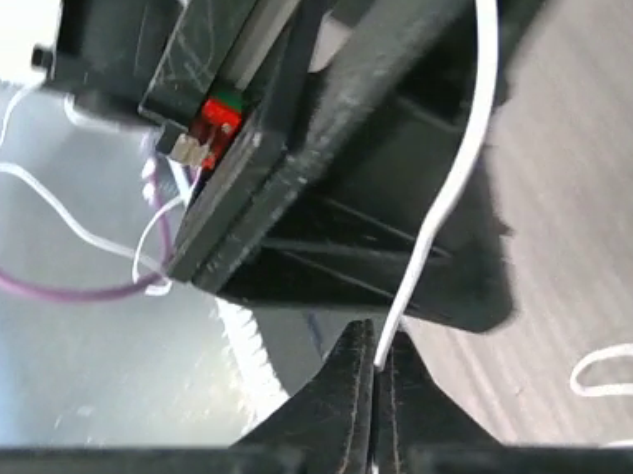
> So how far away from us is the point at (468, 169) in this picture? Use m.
0.100 meters
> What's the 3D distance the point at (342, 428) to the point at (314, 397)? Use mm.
14 millimeters
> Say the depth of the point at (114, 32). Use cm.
36.5 centimeters
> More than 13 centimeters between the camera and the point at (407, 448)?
no
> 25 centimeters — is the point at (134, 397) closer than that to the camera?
no
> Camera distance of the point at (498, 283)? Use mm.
147 millimeters
